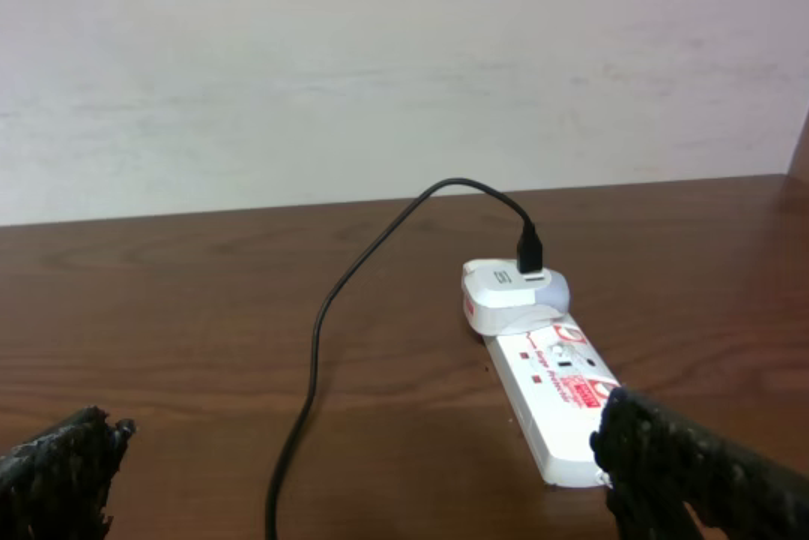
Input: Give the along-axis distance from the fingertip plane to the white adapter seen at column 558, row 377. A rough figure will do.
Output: 18 centimeters
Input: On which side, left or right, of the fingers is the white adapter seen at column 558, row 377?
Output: Right
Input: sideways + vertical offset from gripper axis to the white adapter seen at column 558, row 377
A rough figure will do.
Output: Right 14 centimeters; down 12 centimeters
